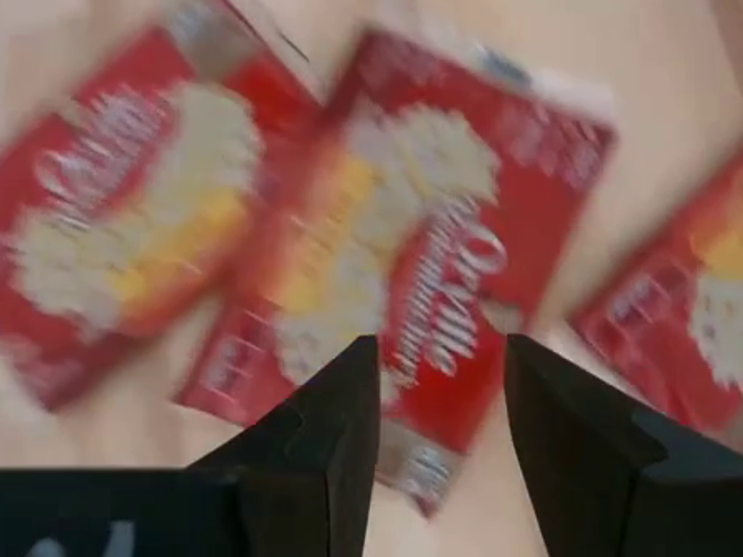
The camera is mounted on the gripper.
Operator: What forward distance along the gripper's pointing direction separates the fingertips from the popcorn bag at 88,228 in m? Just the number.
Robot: 0.107
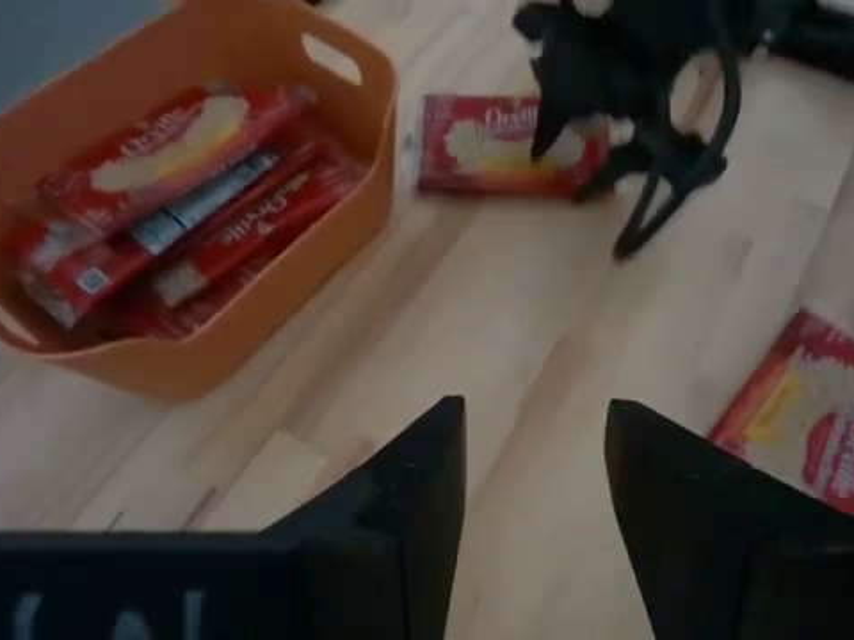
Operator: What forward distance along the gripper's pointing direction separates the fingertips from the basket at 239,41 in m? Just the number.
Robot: 0.375
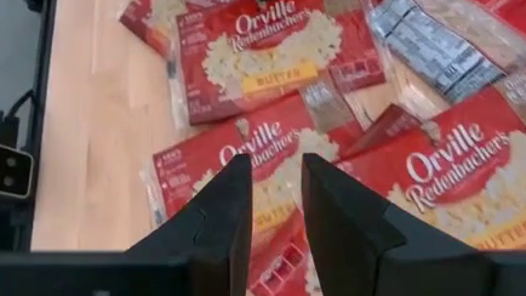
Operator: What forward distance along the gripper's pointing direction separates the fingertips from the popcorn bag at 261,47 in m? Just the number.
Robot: 0.224
